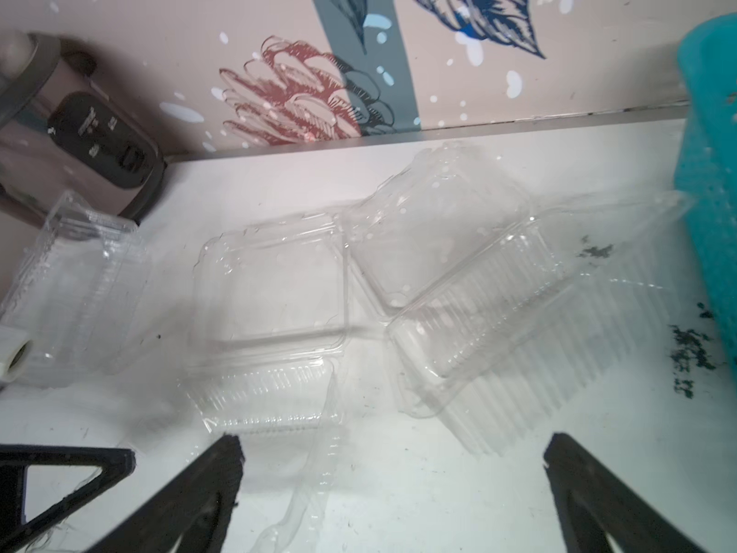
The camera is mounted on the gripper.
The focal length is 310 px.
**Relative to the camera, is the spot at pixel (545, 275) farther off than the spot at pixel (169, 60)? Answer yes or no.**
no

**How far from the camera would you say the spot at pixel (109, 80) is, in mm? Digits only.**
479

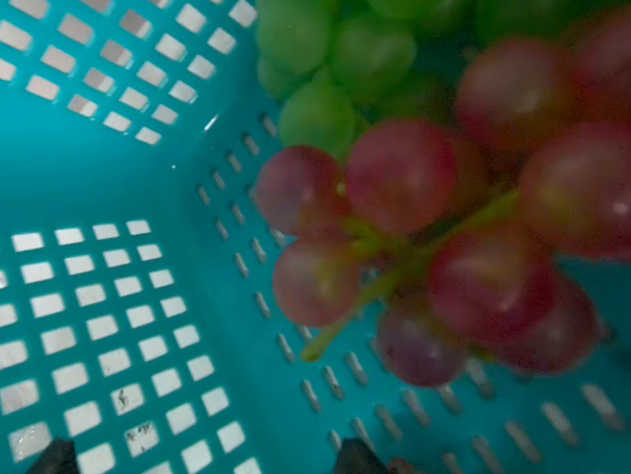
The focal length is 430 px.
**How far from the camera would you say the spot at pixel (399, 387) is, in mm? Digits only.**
130

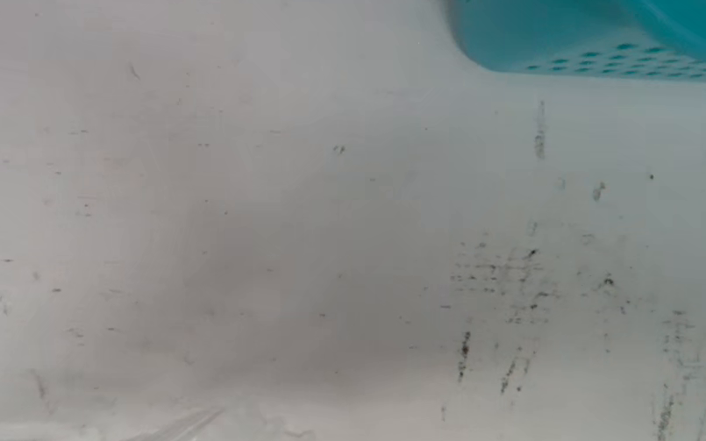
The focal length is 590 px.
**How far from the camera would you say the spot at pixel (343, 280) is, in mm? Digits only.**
207

